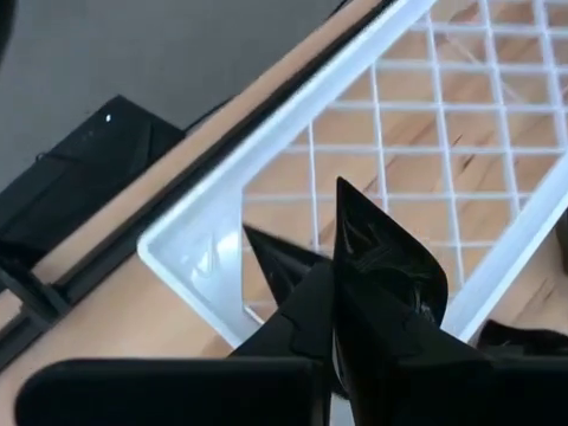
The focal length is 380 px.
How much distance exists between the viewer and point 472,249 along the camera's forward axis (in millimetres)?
190

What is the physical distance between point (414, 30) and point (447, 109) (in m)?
0.050

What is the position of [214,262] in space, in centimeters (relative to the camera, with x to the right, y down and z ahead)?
(-3.2, 2.3, 18.0)

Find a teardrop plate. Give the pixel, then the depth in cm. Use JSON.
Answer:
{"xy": [380, 266], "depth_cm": 11.8}

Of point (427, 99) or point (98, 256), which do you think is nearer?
point (427, 99)

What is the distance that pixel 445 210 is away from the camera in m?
0.194

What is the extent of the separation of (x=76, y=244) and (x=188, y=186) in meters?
0.100

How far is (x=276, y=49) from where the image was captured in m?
1.293

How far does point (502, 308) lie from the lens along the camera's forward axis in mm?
328

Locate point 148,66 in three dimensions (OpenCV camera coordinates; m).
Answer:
(-0.436, -0.472, 1.255)

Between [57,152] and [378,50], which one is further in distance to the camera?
[57,152]

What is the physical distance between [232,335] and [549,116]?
208 mm

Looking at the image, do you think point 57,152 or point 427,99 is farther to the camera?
point 57,152

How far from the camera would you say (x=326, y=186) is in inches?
7.56

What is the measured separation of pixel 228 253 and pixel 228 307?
2.5 cm

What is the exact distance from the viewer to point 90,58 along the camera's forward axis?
4.094 feet

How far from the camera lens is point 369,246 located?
4.58 inches

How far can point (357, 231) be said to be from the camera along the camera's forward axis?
0.114 m
